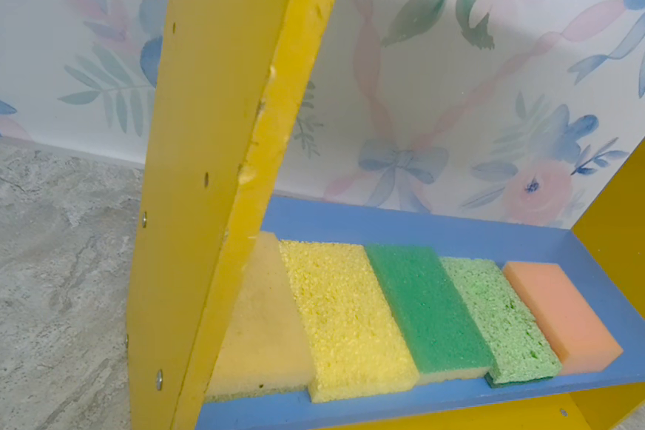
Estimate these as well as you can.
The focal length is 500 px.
What is the longest dimension of the green sponge located at 451,354? Answer in cm. Return JSON. -> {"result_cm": 11.3}
Calculate the distance from the orange sponge located at 584,345 to the yellow sponge located at 362,360. Answer in cm. Return JSON. -> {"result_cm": 20.4}
Which is nearer in depth, the orange sponge located at 584,345 or the yellow sponge located at 362,360? Return JSON. -> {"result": "yellow sponge"}
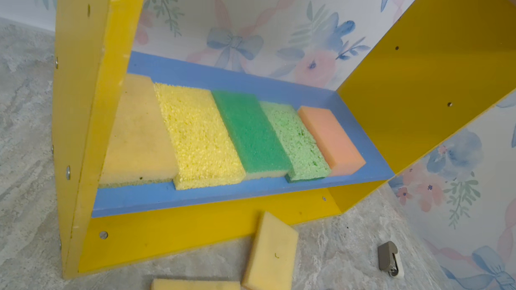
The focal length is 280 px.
Calculate the distance from the yellow sponge located at 208,161 to the orange sponge located at 343,156. Answer in cm. Return JSON. -> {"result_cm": 20.4}
Which is nearer in depth, the orange sponge located at 343,156 or the yellow sponge located at 208,161? Return JSON. -> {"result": "yellow sponge"}
